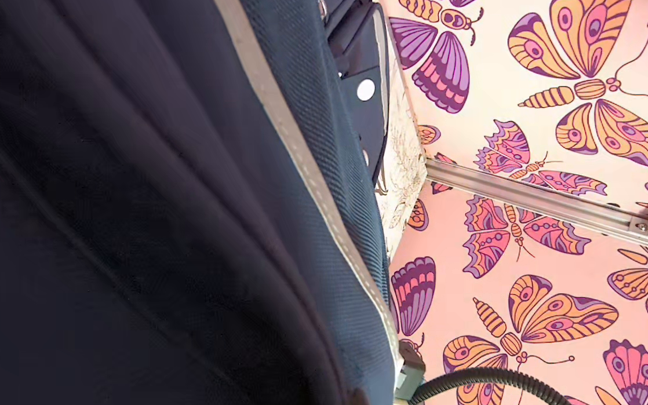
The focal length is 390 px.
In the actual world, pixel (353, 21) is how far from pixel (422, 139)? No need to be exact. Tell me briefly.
The vector from pixel (353, 21) to pixel (422, 139) has a length of 52 cm.

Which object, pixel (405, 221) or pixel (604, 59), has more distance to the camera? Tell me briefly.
Comparing pixel (604, 59) and pixel (405, 221), the more distant object is pixel (405, 221).

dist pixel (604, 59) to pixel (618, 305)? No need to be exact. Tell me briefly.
Straight-line distance, pixel (604, 59) to pixel (618, 305): 42 cm.

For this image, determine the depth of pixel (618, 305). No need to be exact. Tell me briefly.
The camera is separated from pixel (618, 305) by 65 cm.

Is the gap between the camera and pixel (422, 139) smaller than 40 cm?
Nope

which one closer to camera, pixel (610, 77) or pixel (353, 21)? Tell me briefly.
Between pixel (353, 21) and pixel (610, 77), the nearer to the camera turns out to be pixel (353, 21).

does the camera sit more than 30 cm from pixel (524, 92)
Yep

